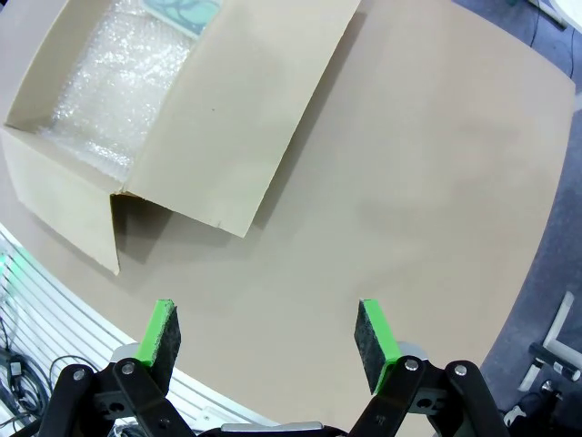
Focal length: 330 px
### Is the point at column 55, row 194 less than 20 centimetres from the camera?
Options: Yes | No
No

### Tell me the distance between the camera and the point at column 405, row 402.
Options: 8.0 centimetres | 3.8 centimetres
8.0 centimetres

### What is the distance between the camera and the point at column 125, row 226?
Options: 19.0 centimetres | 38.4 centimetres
38.4 centimetres

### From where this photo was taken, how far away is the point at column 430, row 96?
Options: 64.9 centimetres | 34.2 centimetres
34.2 centimetres

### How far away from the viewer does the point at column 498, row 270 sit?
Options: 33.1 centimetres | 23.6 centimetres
33.1 centimetres

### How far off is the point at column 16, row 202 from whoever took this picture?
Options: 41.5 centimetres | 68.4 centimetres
41.5 centimetres

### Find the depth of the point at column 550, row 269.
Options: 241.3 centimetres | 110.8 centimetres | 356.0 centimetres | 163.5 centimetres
110.8 centimetres

